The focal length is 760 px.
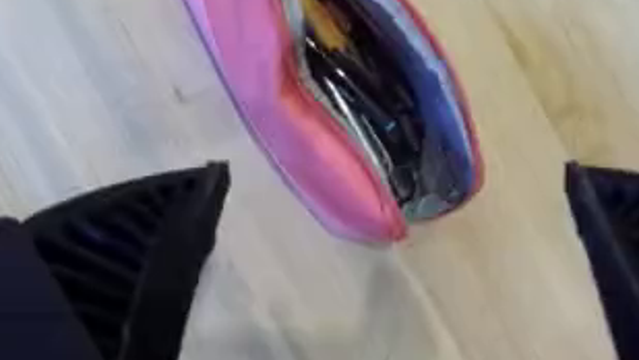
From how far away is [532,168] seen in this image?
50.2 cm

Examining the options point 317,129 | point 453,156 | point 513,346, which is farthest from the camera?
point 513,346

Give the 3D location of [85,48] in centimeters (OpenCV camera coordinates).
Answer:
(-13.3, -7.6, 44.4)

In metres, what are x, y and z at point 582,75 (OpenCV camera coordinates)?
(0.185, -0.073, 0.516)

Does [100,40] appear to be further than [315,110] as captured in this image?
Yes

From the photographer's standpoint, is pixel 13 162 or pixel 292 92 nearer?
pixel 292 92

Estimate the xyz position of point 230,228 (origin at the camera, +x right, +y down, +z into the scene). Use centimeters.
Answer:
(-5.1, 2.8, 45.5)

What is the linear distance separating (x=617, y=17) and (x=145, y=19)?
328 mm

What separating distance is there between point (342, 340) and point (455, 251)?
0.091 m

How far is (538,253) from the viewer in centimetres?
49.8

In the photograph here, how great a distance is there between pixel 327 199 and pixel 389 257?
0.267ft

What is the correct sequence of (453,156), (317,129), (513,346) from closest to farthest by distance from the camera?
1. (317,129)
2. (453,156)
3. (513,346)

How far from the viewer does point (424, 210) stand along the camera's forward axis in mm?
446

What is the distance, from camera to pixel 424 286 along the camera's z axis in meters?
0.478

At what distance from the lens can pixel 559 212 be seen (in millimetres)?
503

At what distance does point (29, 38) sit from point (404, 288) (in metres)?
0.264

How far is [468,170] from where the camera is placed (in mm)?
409

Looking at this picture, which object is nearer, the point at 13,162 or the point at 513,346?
the point at 13,162

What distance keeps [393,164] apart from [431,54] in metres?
0.078

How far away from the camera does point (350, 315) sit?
1.531 feet

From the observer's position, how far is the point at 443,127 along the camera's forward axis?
0.417 meters

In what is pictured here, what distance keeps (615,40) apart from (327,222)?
256 millimetres

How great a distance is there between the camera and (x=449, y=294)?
482mm
